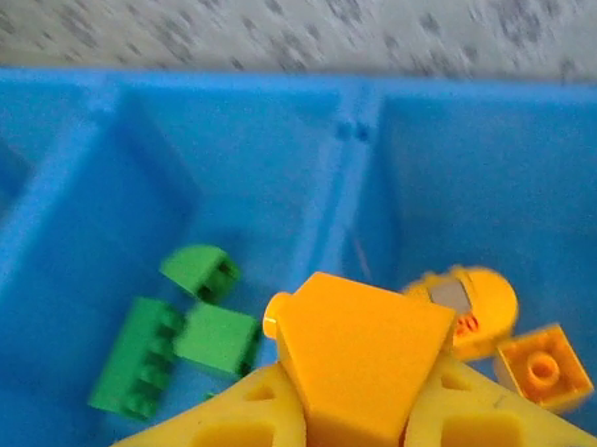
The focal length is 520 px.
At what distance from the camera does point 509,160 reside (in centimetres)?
25.9

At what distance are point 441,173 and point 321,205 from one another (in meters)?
0.095

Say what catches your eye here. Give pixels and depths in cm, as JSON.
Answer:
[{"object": "held orange brick", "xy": [353, 363], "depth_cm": 8.1}]

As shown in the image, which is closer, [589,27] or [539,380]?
[539,380]

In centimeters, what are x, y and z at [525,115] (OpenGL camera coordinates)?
(10.8, 5.2, -23.4)

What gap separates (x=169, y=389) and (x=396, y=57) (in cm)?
26.2

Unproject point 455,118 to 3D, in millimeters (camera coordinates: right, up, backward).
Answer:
(78, 52, -248)

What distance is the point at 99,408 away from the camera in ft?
0.960

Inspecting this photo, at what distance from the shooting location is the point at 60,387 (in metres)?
0.288

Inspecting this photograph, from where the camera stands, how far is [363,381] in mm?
78

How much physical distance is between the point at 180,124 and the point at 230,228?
3.32 inches

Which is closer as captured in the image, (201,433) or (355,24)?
(201,433)

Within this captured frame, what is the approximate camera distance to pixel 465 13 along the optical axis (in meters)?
0.299

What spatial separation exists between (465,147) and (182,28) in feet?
0.921

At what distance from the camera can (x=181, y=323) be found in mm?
321

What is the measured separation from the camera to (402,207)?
0.323 meters

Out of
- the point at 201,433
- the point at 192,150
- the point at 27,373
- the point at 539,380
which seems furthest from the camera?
the point at 192,150

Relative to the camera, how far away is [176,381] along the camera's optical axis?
31.9 centimetres
